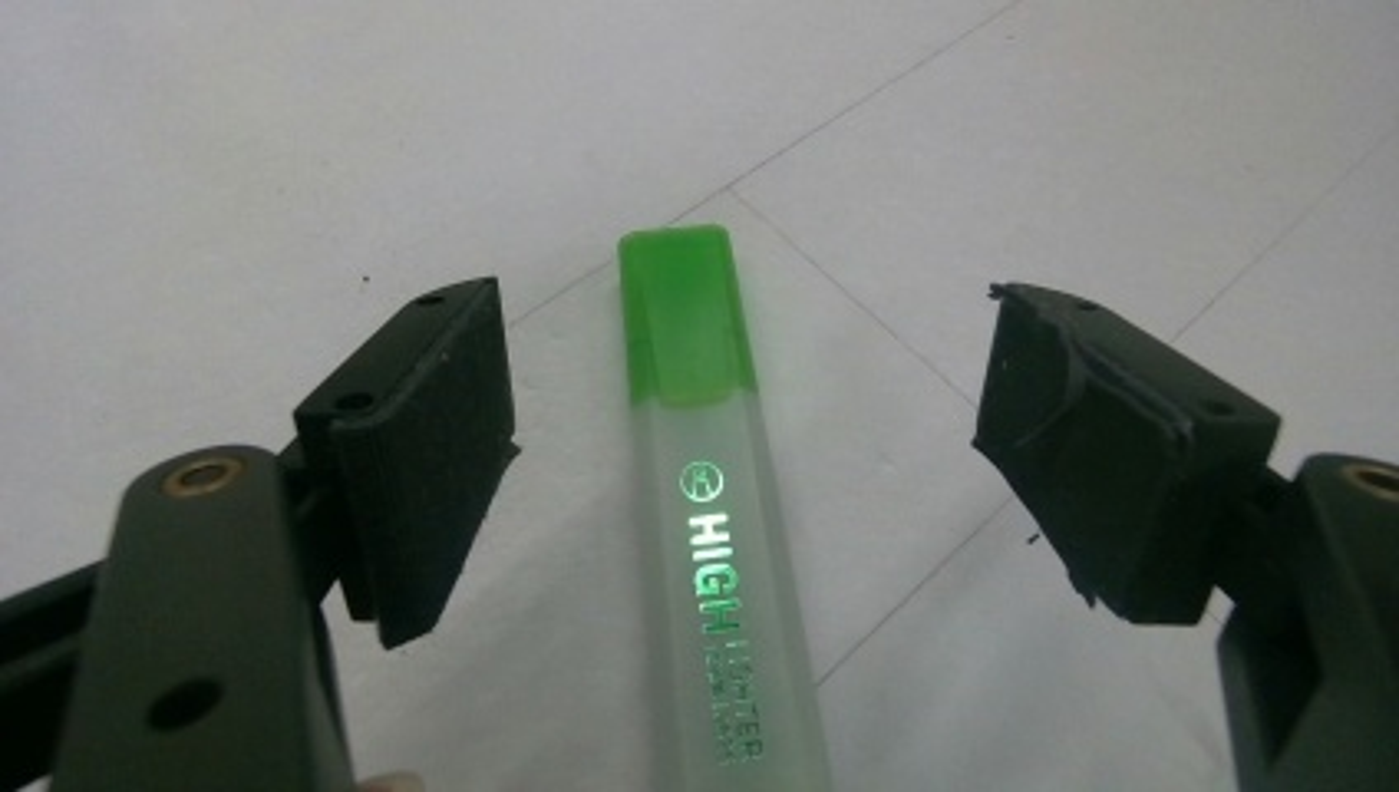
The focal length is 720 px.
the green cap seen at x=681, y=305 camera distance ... 142 millimetres
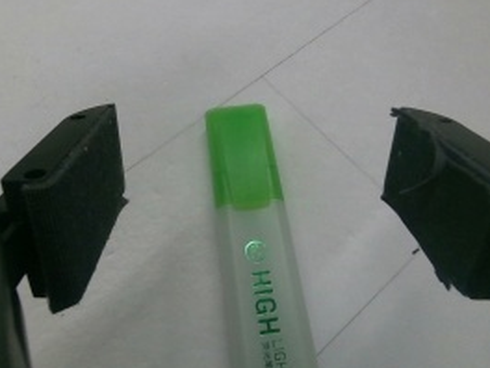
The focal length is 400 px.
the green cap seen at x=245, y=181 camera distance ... 144 millimetres
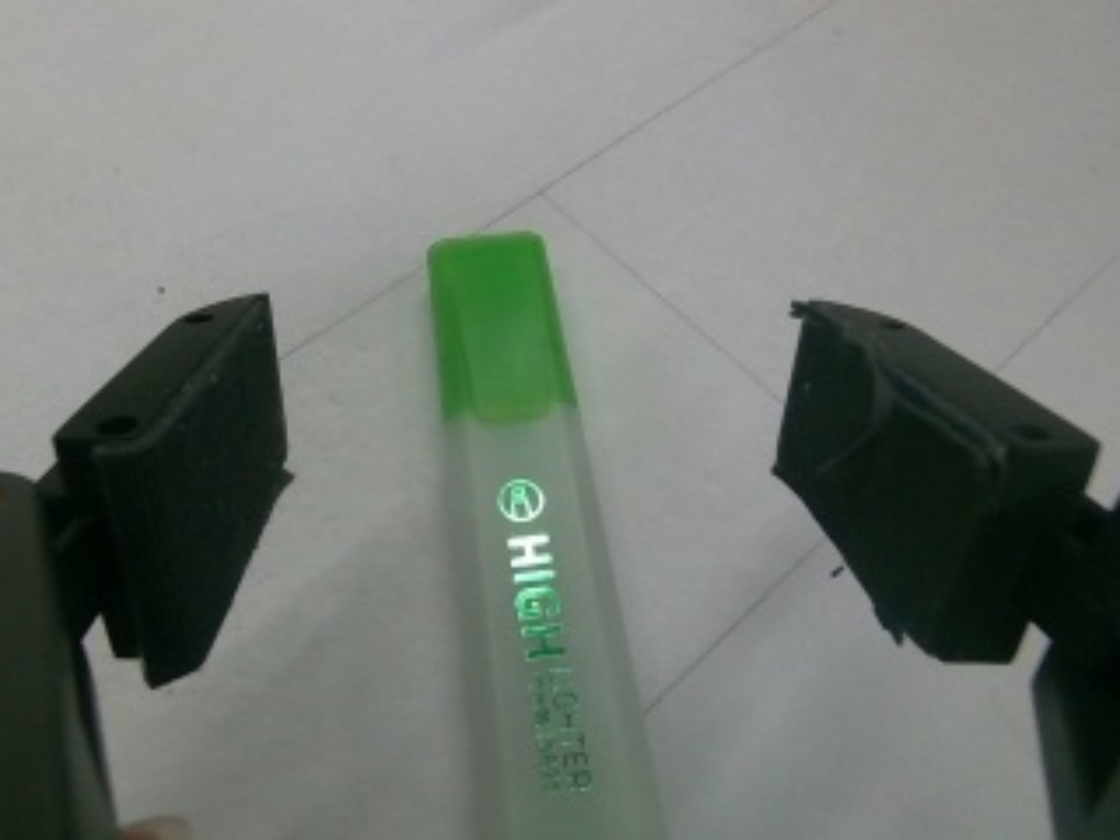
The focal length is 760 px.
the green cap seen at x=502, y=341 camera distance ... 140 millimetres
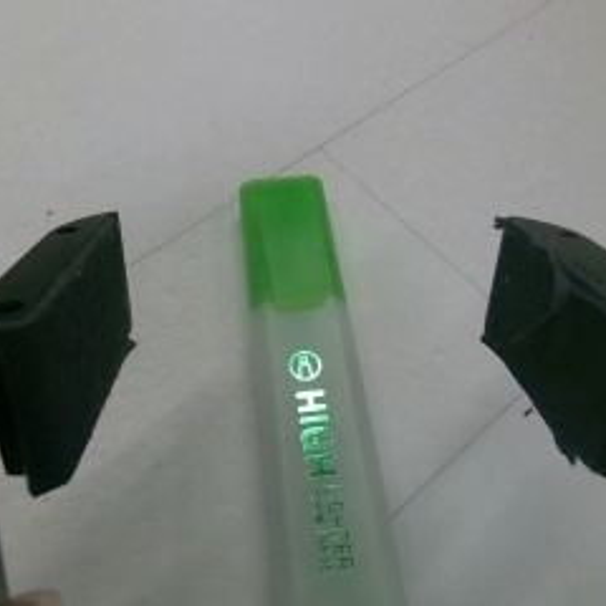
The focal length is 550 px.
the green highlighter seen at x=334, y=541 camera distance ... 110 millimetres
